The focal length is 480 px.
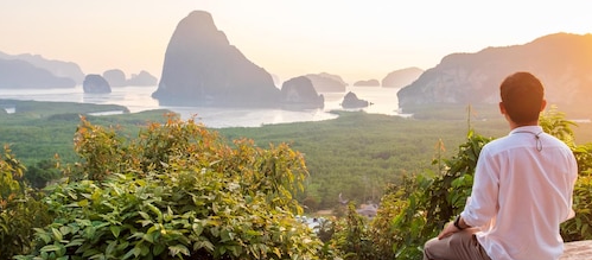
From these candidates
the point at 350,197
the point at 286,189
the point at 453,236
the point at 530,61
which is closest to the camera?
the point at 453,236

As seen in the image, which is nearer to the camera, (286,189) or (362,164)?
(286,189)

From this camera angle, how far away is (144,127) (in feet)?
11.5

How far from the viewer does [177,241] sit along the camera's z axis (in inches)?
59.1

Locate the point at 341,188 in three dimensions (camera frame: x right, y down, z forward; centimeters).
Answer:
(212, 272, 2261)

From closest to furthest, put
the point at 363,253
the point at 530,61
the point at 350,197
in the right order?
the point at 363,253, the point at 350,197, the point at 530,61

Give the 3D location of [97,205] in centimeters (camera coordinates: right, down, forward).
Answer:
(-68, 26, 168)

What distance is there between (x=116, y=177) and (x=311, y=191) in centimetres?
1882

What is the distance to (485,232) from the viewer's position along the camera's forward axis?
4.83ft

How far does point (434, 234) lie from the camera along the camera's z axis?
236 cm

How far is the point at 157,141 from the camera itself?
340 cm

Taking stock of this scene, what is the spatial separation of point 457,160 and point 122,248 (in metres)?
1.53

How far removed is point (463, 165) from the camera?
2.26m

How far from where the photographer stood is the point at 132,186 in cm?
176

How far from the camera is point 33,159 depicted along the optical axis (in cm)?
2452

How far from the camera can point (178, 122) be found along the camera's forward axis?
340cm

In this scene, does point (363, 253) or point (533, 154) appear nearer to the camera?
point (533, 154)

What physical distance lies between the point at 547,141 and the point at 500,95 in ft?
0.61

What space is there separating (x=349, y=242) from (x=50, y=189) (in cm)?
371

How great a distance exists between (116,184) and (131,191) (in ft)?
0.56

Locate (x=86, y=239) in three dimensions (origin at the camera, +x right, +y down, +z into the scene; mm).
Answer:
(-662, 344, 1551)

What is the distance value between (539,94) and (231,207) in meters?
1.06

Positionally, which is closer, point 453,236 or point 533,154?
point 533,154
